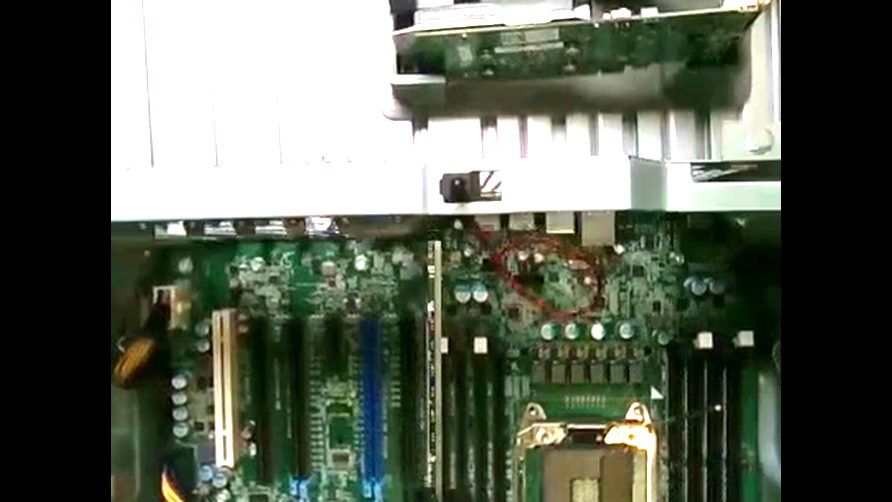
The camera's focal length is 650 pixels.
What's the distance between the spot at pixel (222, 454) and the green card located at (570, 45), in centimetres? Roughly 27.4 centimetres
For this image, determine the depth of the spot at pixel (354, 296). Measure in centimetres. Roughly 35.5 centimetres
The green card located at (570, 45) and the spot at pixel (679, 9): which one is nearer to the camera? The green card located at (570, 45)
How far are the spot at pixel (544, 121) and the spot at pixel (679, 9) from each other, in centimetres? Roughly 9.5 centimetres
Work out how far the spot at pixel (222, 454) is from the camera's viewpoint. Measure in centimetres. Roughly 33.9 centimetres
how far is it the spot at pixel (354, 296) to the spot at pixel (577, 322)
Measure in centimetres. Roughly 12.2 centimetres
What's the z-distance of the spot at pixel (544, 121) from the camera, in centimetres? Roughly 37.3 centimetres
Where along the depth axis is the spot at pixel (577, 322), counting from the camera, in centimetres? Roughly 35.7 centimetres
